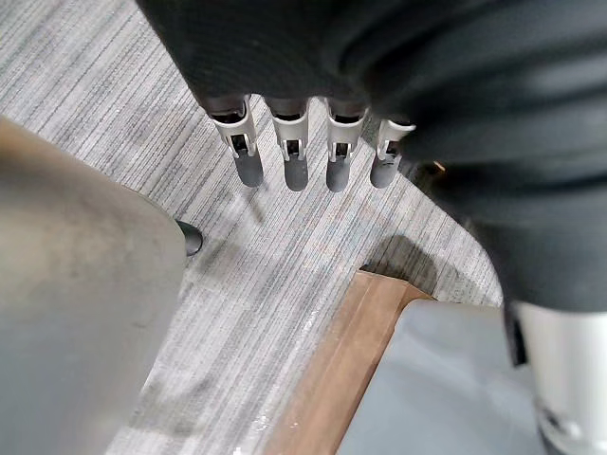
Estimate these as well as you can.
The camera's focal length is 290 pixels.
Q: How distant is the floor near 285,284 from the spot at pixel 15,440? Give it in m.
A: Roughly 0.513 metres.
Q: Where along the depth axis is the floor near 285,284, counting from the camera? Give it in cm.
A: It's about 61.2 centimetres away.
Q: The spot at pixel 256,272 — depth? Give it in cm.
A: The depth is 58.8 centimetres.
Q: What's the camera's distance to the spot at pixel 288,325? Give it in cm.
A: 61.9 centimetres.
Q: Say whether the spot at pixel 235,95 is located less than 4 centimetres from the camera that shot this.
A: No
